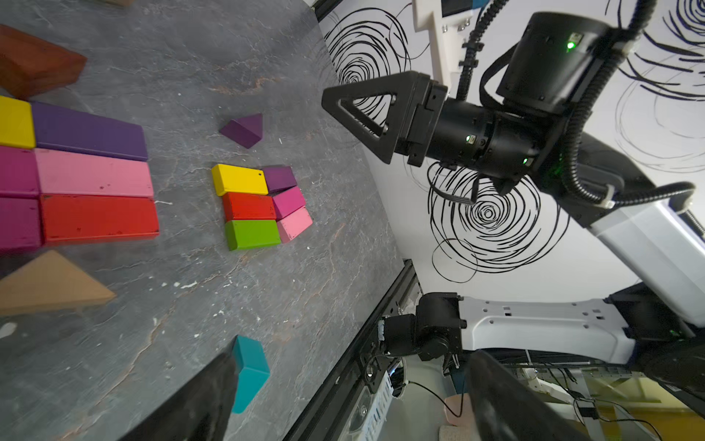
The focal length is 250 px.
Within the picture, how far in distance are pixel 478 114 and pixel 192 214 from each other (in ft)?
0.952

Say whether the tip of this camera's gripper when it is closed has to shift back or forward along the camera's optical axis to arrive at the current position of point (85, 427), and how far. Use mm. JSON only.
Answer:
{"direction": "forward", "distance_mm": 55}

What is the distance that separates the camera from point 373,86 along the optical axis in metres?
0.200

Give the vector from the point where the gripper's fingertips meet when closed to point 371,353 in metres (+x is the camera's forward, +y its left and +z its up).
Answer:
(0.313, -0.036, -0.151)

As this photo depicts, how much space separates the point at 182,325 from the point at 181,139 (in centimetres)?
17.2

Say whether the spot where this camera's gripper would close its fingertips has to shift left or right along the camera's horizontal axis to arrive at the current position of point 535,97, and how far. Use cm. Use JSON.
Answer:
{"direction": "right", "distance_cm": 15.4}

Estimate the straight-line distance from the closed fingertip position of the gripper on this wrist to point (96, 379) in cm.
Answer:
18.2

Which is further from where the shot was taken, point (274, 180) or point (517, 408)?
point (274, 180)

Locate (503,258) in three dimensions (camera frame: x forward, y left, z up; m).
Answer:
(0.640, -0.399, -0.085)

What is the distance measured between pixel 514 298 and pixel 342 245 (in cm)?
51.2

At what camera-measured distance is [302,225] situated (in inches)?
13.93

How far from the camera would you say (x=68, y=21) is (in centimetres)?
20.4

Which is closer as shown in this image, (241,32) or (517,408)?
(517,408)

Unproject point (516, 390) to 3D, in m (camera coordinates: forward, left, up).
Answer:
(0.071, -0.048, -0.045)

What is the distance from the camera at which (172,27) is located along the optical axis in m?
0.285

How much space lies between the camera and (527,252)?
61.6 centimetres

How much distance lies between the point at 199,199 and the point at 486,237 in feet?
2.128

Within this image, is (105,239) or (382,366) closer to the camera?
(105,239)

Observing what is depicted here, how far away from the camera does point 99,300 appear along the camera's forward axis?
6.09 inches

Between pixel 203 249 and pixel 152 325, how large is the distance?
0.236 ft

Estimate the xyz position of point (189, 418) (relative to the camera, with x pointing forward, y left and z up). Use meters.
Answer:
(0.068, 0.045, -0.051)

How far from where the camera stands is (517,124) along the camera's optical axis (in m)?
0.230

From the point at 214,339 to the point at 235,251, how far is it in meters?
0.084

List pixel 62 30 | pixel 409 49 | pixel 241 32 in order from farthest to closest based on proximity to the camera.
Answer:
pixel 409 49
pixel 241 32
pixel 62 30

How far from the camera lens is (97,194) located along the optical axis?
0.176 m

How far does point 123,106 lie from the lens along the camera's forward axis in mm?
219

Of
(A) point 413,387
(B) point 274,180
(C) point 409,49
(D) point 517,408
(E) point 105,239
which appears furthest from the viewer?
(C) point 409,49
